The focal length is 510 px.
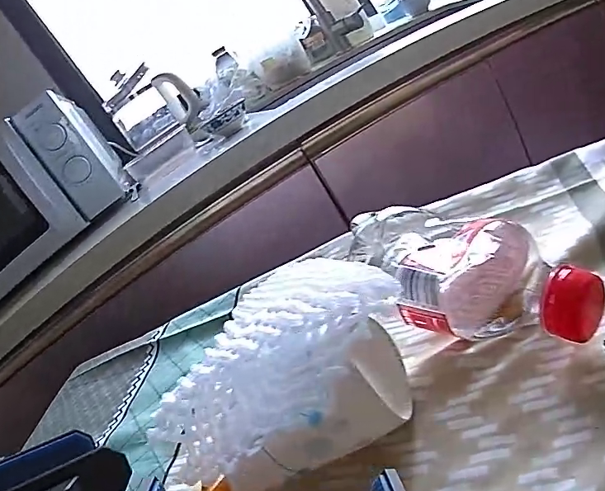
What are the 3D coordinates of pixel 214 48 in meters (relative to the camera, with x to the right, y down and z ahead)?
(-0.211, -0.513, 1.218)

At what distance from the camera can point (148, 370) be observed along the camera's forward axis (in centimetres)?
41.5

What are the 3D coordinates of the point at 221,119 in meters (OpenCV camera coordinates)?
(-0.125, -0.206, 0.792)

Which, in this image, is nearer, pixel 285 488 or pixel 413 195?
pixel 285 488

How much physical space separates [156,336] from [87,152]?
0.500 m

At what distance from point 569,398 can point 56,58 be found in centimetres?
133.8

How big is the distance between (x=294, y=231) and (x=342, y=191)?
0.300 ft

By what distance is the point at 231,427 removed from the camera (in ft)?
0.619

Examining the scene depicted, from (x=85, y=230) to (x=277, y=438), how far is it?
775mm

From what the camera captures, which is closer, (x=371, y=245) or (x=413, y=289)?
(x=413, y=289)

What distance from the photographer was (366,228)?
0.950 feet

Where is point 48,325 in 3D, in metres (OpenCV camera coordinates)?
(-0.366, 0.102, 0.660)

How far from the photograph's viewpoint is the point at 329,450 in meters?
0.193

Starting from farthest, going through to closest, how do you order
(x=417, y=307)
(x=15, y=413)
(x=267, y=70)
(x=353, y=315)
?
(x=267, y=70)
(x=15, y=413)
(x=417, y=307)
(x=353, y=315)

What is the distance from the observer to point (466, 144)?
76.4 centimetres

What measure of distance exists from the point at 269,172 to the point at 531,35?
1.705ft

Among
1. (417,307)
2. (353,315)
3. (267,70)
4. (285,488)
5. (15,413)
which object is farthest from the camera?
(267,70)

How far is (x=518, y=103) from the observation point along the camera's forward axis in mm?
776

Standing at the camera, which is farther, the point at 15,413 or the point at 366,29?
the point at 366,29

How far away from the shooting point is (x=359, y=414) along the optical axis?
0.191 m

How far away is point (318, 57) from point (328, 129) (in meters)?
0.551

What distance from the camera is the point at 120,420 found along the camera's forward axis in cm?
36.4

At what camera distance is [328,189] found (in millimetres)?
728
